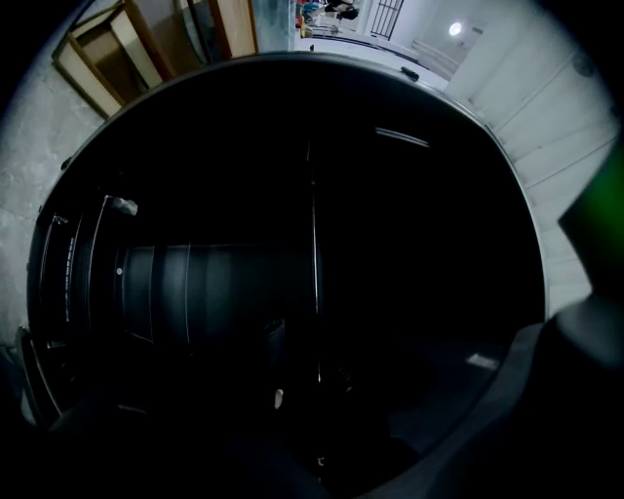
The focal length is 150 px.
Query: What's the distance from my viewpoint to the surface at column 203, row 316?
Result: 26.6 cm.
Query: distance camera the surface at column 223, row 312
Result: 27.5 cm.
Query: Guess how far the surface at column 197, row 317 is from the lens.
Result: 26.3 cm.
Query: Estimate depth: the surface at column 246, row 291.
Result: 29.1 cm.
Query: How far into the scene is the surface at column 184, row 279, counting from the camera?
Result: 27.5 cm.
